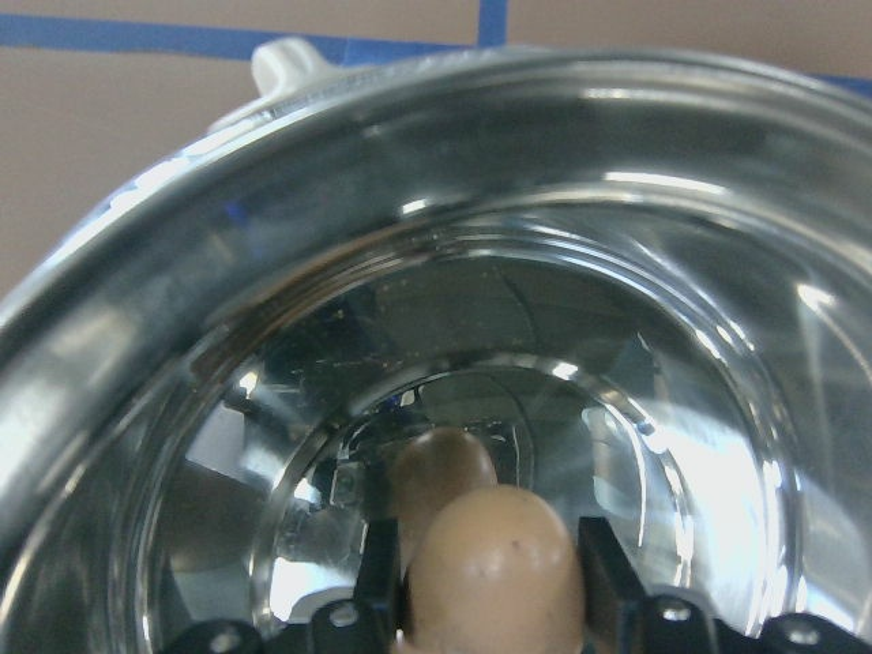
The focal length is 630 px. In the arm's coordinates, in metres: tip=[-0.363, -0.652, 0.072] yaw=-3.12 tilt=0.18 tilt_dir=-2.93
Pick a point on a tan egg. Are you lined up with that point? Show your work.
Tan egg: at (495, 571)
Spot straight below the gripper: (488, 555)
Gap right in the image ~ -0.004 m
Gap up in the image ~ 0.006 m (measured parallel to the ground, though from here the point appears below the landing spot)
Image right, in the arm's axes = (cos(yaw), sin(yaw)) = (cos(-3.12), sin(-3.12)) = (-1.000, -0.022)
Image up, in the arm's axes = (-sin(yaw), cos(yaw)) = (0.022, -1.000)
Move = gap right * image right + gap up * image up = -0.004 * (-1.000, -0.022) + 0.006 * (0.022, -1.000) = (0.004, -0.006) m
Goal = tip + move = (-0.363, -0.652) + (0.004, -0.006) = (-0.359, -0.658) m
Length of the move = sqrt(0.004**2 + (-0.006)**2) = 0.007 m
Lined up (within 0.02 m)? 0.007 < 0.02, so yes
